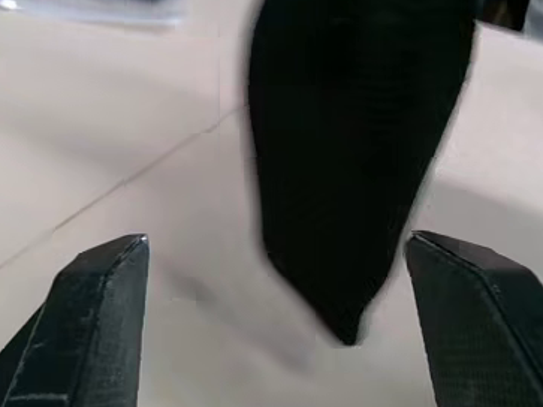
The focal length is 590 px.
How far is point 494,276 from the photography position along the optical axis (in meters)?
0.077

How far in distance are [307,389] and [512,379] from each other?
6.57 inches

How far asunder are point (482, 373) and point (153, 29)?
1.606 feet

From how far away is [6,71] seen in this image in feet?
1.355

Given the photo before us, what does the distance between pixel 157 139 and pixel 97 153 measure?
4.0 centimetres

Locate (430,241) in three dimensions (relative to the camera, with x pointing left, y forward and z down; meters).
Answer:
(-0.025, 0.096, 0.006)

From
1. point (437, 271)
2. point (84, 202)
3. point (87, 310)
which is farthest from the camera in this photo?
point (84, 202)

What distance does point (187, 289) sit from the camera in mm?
266

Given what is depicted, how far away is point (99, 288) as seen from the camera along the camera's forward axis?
0.072 metres

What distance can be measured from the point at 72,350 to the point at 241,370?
0.177 meters

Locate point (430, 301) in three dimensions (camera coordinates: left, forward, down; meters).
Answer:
(-0.024, 0.093, 0.015)

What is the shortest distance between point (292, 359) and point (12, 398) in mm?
188

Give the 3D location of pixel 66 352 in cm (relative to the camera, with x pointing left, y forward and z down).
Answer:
(2.3, 6.4, 1.7)

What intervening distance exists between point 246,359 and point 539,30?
0.903 metres

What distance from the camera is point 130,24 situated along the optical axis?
514 millimetres

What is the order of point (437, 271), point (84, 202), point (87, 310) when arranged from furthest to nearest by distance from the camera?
point (84, 202)
point (437, 271)
point (87, 310)

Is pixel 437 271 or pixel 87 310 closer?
pixel 87 310

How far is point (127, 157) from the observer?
34.8 cm

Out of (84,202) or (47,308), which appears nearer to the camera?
(47,308)

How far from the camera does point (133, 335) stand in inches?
3.32

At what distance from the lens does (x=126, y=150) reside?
1.164 ft

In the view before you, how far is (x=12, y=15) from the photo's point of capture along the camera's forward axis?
496 millimetres

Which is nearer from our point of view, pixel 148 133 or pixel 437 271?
pixel 437 271
